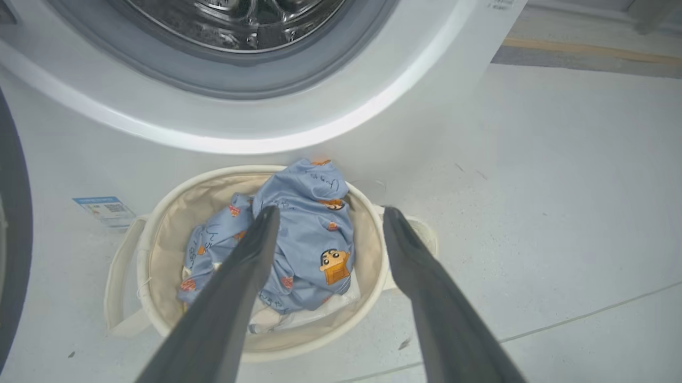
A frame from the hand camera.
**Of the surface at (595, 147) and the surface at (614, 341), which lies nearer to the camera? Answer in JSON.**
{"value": "surface at (614, 341)"}

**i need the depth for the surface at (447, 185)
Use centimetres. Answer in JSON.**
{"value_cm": 69.4}

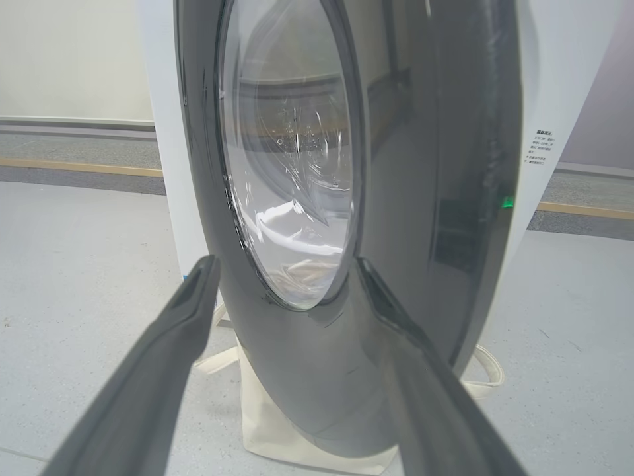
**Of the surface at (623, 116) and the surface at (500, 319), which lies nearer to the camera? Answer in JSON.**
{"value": "surface at (500, 319)"}

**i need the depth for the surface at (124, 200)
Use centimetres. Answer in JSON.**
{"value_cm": 115.0}

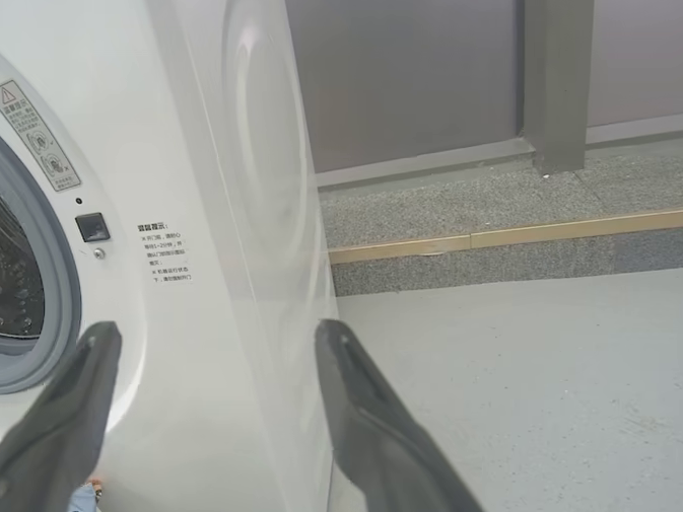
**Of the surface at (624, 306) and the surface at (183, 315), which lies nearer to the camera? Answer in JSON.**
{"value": "surface at (183, 315)"}

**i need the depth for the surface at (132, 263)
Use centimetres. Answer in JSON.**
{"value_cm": 34.8}

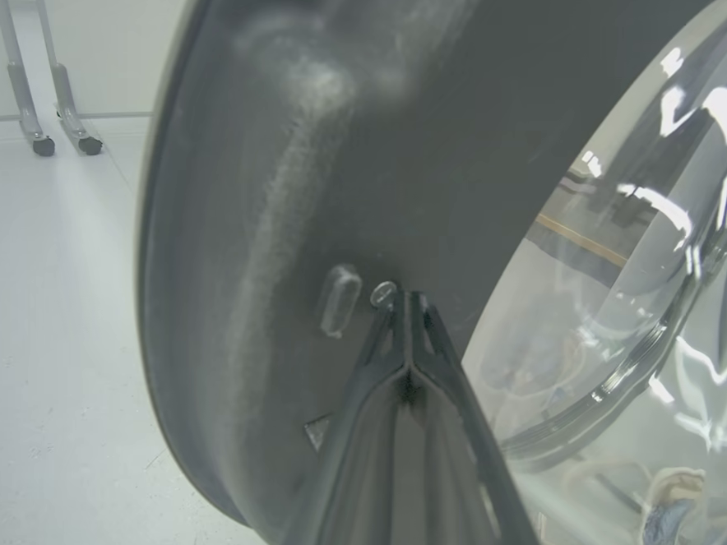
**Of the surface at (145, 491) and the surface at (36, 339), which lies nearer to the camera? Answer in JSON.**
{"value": "surface at (145, 491)"}

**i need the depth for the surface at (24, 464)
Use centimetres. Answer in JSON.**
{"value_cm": 53.2}

